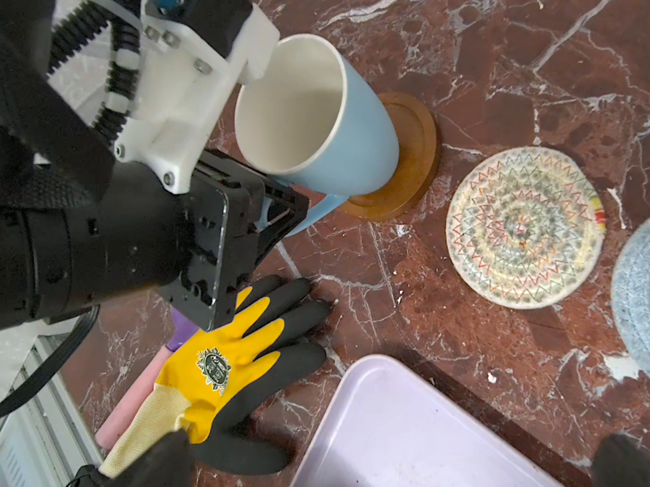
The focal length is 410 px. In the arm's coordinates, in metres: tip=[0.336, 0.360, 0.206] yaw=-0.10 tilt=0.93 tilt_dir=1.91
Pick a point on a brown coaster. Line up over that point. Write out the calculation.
Brown coaster: pixel (419, 149)
Where the gripper would land: (534, 403)
Error right in the image ≈ -0.067 m
Error up in the image ≈ 0.177 m
Image right, in the arm's axes = (cos(yaw), sin(yaw)) = (cos(-0.10), sin(-0.10)) = (0.995, -0.100)
Image up, in the arm's axes = (-sin(yaw), cos(yaw)) = (0.100, 0.995)
Move = error right · image right + error up · image up = -0.067 · (0.995, -0.100) + 0.177 · (0.100, 0.995) = (-0.049, 0.183) m
New position = tip + move = (0.336, 0.360) + (-0.049, 0.183) = (0.287, 0.543) m
Length of the move = √((-0.049)² + 0.183²) = 0.189 m
Lined up before the move (within 0.02 m)? 0.189 ≥ 0.02, so no
